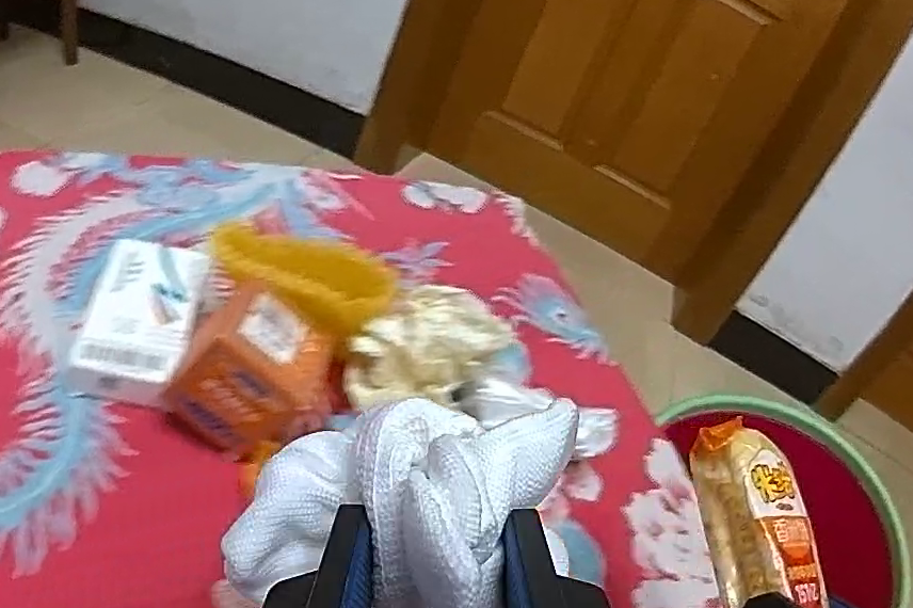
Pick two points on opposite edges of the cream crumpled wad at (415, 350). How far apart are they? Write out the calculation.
Physical size ~ 4.5 cm
Opposite edges: (379, 315), (456, 389)
Size in the image = sqrt((456 - 379)**2 + (389 - 315)**2) = 107 px
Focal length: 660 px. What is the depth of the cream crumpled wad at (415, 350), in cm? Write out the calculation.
Depth = focal length * physical size / size in the image = 660 * 4.5 / 107 = 27.8 cm
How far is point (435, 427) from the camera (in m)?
0.129
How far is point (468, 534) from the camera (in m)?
0.108
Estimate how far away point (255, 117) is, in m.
1.595
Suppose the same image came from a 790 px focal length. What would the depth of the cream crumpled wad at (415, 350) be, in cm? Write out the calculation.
Depth = focal length * physical size / size in the image = 790 * 4.5 / 107 = 33.2 cm
